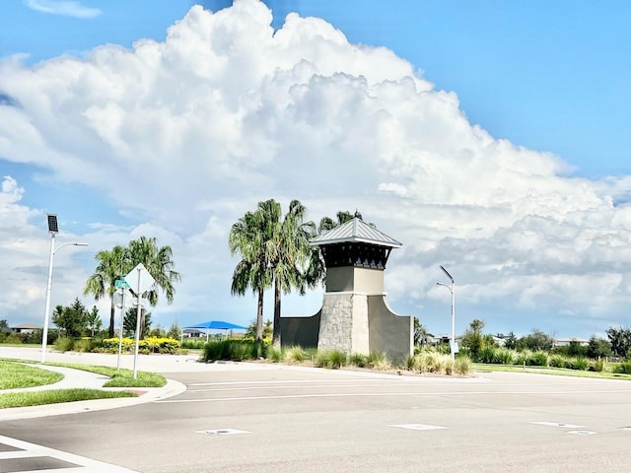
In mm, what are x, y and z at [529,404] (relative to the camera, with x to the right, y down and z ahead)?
(6113, 4792, 20797)

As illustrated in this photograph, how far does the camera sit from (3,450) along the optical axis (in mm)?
10211

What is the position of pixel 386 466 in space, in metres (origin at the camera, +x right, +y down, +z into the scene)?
(0.90, 2.91, 9.21)

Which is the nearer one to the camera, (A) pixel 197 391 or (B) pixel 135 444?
(B) pixel 135 444

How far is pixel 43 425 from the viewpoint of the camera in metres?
13.4

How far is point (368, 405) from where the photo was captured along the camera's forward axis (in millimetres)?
18750

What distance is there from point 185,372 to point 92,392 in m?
13.3

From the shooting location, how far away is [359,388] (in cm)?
2466

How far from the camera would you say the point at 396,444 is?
1122 centimetres

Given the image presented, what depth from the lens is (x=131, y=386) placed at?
21.4 m

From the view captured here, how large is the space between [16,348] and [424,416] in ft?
162

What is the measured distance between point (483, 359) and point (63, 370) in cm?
4026

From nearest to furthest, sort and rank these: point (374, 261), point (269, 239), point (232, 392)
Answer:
point (232, 392), point (374, 261), point (269, 239)

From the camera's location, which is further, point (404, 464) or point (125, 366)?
point (125, 366)

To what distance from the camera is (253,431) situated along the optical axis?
41.5ft

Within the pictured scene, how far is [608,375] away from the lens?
4625 cm

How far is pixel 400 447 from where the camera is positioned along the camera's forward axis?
10906 mm

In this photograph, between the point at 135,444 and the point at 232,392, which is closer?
the point at 135,444

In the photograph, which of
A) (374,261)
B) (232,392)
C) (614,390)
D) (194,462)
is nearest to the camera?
(194,462)

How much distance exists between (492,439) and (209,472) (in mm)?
5474

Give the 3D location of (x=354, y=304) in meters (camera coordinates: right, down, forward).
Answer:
(2.10, 3.70, 39.34)

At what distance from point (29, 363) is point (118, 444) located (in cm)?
2469

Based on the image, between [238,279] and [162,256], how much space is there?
64.7ft
